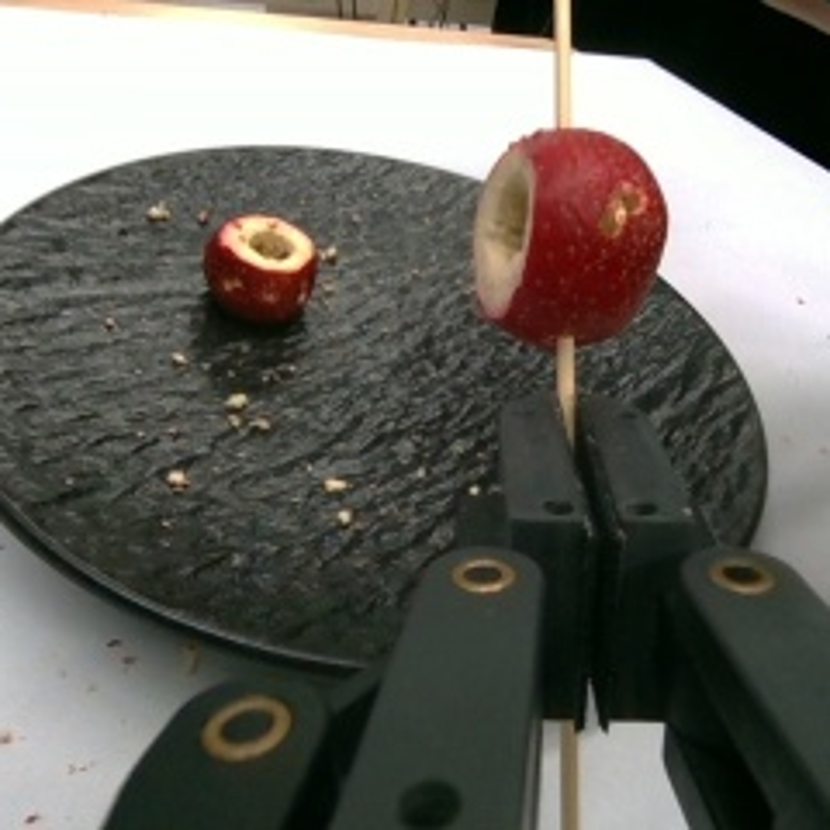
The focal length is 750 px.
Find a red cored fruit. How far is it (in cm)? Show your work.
Position in the image: (568, 209)
Opposite edges: (570, 129), (570, 337)
Size in the image = 337 - 129 = 208 px
Real size: about 2.4 cm
Depth = focal length * real size / size in the image = 750 * 2.4 / 208 = 8.7 cm
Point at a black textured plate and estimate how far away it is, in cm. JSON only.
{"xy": [91, 357], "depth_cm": 17.5}
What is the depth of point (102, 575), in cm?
12.5
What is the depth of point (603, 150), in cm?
8.7
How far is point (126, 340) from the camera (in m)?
0.184
